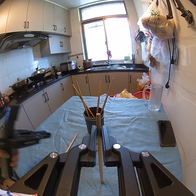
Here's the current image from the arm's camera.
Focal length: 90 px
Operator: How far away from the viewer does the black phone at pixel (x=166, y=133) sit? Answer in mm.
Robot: ~300 millimeters
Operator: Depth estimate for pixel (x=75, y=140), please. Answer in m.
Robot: ~0.349 meters
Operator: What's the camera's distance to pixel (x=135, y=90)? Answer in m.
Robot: ~1.499 meters
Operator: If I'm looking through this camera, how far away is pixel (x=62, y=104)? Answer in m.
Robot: ~0.651 meters
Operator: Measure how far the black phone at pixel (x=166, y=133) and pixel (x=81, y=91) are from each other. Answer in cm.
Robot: ~168.2 centimeters
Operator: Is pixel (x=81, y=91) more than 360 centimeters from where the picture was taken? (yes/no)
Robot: No
